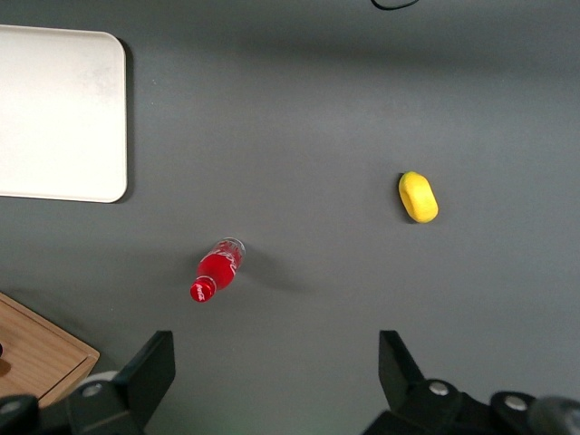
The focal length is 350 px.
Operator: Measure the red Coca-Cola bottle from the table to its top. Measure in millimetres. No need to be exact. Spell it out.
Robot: one hundred ninety-two millimetres
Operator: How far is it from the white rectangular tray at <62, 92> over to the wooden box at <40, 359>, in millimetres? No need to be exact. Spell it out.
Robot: four hundred thirty-two millimetres
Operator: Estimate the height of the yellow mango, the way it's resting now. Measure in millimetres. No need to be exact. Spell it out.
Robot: fifty-four millimetres
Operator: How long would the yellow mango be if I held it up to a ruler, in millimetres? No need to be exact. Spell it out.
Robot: eighty-four millimetres
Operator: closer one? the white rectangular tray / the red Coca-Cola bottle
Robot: the red Coca-Cola bottle
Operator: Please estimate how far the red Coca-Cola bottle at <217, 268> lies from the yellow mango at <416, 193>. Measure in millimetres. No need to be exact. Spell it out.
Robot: three hundred eighteen millimetres
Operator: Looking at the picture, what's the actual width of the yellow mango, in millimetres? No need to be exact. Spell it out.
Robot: forty-nine millimetres
